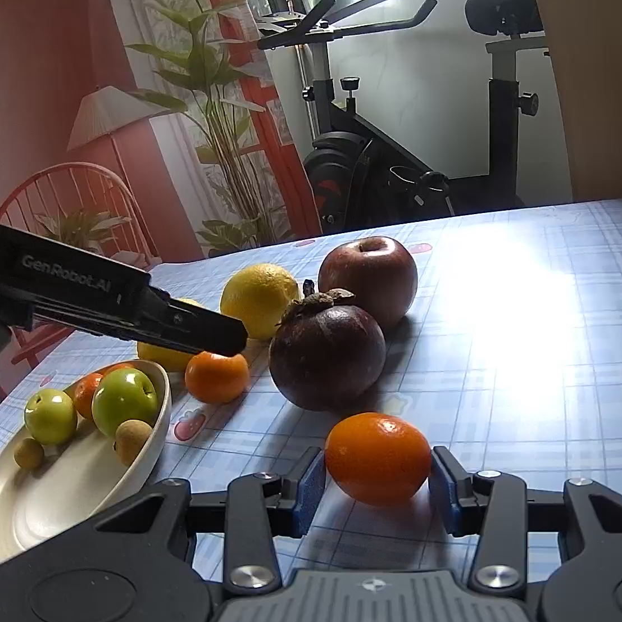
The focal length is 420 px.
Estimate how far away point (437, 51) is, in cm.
105.5
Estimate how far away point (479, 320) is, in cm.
26.1
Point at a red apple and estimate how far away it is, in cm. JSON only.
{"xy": [375, 267], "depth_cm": 24.6}
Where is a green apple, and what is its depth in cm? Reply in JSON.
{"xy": [125, 394], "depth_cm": 22.9}
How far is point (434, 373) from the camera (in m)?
0.231
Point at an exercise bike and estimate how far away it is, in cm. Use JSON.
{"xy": [366, 181], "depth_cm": 116.5}
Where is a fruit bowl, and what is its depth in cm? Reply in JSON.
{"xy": [22, 508], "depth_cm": 21.0}
